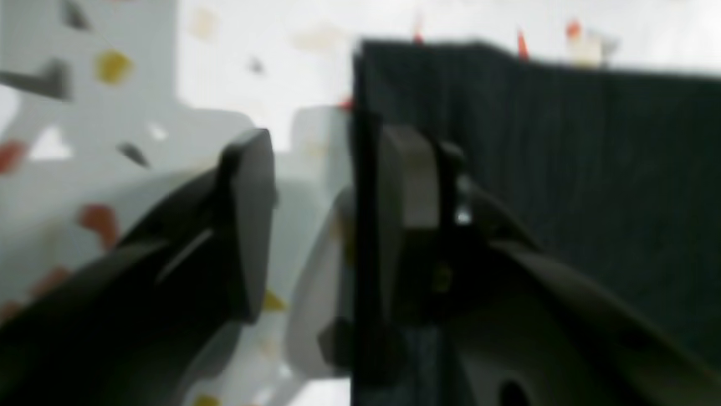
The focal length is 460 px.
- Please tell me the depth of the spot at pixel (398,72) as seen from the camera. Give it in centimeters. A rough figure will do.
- I'd estimate 13 cm.
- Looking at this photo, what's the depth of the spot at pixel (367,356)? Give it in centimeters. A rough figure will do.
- Its depth is about 12 cm.
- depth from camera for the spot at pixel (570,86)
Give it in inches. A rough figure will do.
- I'd estimate 5 in.
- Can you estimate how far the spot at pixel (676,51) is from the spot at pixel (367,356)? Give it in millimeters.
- Approximately 129 mm.
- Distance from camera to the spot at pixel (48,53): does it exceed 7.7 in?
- No
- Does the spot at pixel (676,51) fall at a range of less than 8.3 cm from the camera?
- No
